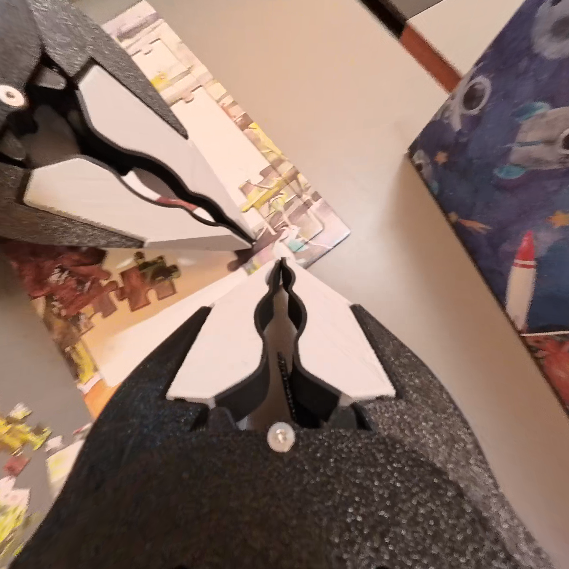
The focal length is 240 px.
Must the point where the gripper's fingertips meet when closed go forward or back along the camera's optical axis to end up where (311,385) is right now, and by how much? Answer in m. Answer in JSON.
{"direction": "back", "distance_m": 0.083}

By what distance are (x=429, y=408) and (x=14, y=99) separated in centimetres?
16.0

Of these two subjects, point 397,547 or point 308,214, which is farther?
point 308,214

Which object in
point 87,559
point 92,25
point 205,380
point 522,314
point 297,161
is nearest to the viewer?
point 87,559

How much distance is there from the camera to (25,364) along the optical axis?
0.17 m

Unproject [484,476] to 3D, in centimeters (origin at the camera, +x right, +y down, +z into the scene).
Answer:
(4.1, 3.9, 4.9)

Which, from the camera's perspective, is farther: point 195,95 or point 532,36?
point 195,95

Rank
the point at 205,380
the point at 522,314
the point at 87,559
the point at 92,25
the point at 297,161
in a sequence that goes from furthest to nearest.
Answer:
the point at 297,161, the point at 522,314, the point at 92,25, the point at 205,380, the point at 87,559

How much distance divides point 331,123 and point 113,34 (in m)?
0.22

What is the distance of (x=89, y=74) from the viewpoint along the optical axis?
95 millimetres

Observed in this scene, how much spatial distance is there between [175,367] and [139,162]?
101 mm

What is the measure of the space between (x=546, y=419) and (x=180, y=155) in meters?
0.26

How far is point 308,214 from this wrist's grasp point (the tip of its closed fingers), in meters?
0.05

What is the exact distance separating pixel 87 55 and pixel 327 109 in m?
0.16

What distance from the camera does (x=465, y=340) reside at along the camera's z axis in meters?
0.16

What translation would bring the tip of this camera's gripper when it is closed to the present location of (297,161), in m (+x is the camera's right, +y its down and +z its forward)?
(0.011, -0.081, 0.036)

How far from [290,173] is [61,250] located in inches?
7.24

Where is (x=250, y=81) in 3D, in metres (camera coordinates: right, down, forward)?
(-0.029, -0.174, 0.205)

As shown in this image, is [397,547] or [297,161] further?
[297,161]

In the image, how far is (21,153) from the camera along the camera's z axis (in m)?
0.09

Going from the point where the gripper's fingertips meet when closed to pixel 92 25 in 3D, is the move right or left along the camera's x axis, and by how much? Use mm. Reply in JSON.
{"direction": "left", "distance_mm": 75}

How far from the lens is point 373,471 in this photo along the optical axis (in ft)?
0.15

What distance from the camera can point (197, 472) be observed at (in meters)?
0.05

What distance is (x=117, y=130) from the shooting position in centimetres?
10.2

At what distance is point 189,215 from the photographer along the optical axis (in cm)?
12.3

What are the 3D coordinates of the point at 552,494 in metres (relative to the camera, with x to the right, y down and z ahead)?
(0.153, 0.120, 0.137)

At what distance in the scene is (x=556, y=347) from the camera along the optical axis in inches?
5.41
